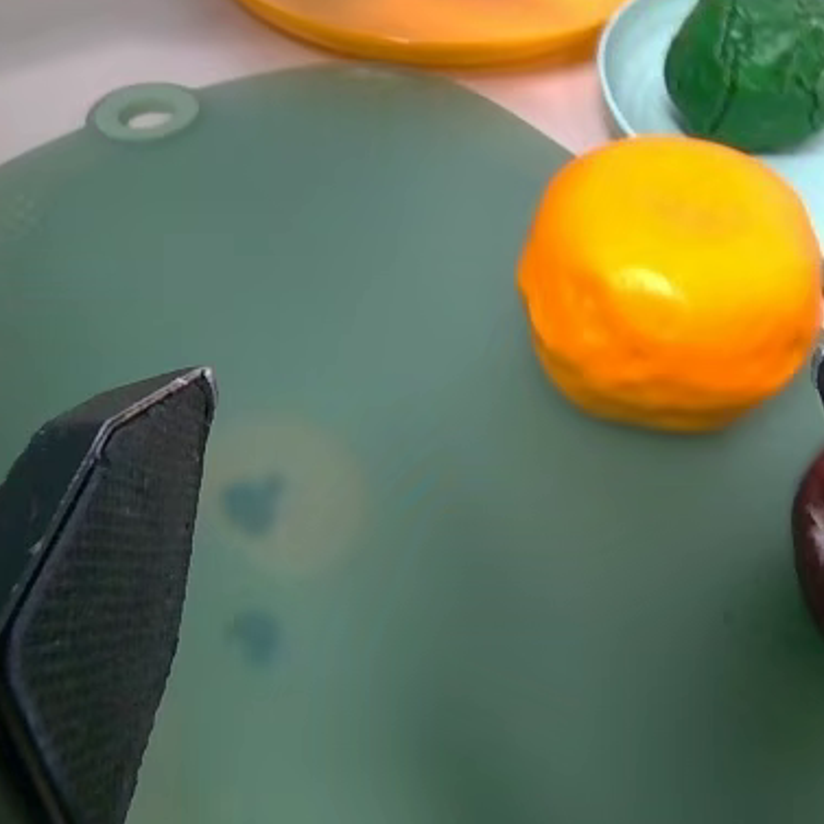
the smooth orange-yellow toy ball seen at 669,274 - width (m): 0.068
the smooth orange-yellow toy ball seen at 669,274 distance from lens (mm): 182
